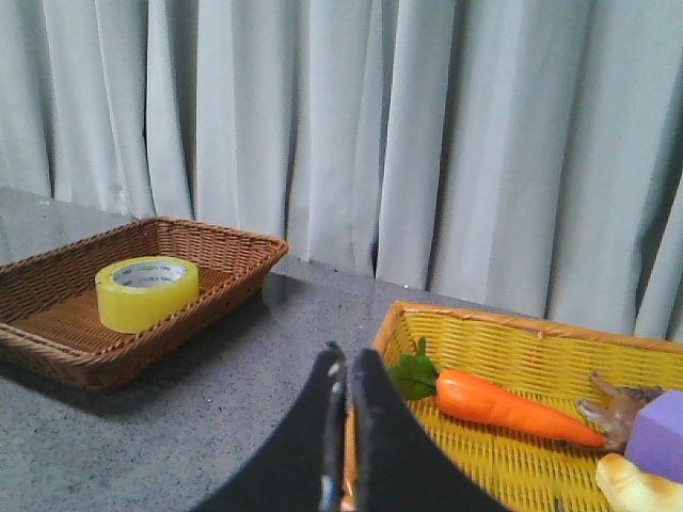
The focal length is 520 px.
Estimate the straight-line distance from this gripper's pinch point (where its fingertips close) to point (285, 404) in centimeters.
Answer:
39.9

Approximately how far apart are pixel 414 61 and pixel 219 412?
0.461 m

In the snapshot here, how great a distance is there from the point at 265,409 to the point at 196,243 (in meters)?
0.337

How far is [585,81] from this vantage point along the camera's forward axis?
2.010 ft

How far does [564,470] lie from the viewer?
42.4 centimetres

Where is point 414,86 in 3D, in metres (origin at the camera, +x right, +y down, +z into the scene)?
(0.087, -0.199, 0.658)

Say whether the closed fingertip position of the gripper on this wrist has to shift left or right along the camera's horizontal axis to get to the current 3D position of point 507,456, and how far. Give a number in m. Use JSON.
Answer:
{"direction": "right", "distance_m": 0.133}

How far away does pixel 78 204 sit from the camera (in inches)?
40.31

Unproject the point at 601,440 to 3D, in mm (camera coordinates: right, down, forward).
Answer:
(213, 162, 439)

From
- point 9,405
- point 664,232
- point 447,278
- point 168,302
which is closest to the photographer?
point 9,405

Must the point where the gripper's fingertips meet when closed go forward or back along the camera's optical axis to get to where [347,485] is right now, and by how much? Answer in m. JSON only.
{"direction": "back", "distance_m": 0.019}

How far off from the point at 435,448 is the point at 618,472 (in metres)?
0.396

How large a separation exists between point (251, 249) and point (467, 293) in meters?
0.310

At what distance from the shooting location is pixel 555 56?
23.50 inches

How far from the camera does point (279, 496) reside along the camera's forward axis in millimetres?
65

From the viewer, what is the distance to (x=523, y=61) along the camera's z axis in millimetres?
602

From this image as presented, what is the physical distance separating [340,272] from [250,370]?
0.283 meters

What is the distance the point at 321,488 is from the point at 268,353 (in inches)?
20.51

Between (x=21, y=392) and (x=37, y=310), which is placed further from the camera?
(x=37, y=310)

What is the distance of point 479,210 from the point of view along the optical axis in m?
0.690

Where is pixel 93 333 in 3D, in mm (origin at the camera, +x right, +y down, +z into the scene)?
(-271, 95, 564)

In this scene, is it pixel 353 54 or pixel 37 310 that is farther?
pixel 353 54

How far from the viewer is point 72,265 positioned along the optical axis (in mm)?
646

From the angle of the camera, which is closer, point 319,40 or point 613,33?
point 613,33

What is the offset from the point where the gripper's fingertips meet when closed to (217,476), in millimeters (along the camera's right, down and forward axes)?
(-100, 148, 291)

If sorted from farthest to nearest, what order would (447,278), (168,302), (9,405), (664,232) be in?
(447,278) → (664,232) → (168,302) → (9,405)

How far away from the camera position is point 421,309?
556 mm
